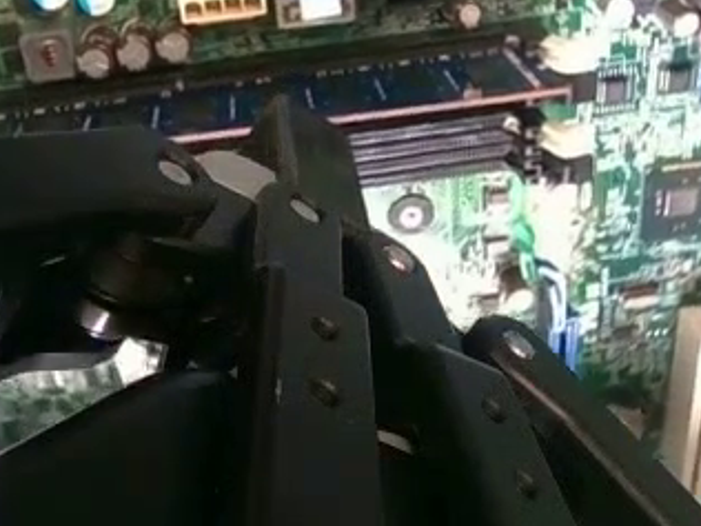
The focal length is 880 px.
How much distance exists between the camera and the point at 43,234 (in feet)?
0.30

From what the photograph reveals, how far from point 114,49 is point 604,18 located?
0.11 m

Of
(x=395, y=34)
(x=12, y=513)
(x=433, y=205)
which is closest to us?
(x=12, y=513)

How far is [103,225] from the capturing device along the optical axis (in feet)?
0.32

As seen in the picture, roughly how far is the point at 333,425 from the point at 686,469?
8.82 inches

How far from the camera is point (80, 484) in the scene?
7.0 cm

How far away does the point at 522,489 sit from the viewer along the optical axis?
0.09 metres

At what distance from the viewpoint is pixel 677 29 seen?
199 mm

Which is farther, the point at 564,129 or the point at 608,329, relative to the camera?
the point at 608,329

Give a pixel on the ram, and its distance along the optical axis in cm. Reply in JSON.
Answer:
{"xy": [446, 89], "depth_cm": 18.1}

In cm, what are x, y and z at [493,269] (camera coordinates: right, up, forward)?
(3.8, -0.1, 24.3)

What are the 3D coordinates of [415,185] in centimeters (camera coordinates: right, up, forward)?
(1.6, 2.0, 22.4)

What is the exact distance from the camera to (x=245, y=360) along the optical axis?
0.09 meters

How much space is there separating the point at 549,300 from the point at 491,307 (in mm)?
18

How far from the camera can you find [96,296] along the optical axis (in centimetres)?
10.4

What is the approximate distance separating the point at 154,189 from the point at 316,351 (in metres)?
0.03

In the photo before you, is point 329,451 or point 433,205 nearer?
point 329,451

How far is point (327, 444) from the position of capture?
0.08m
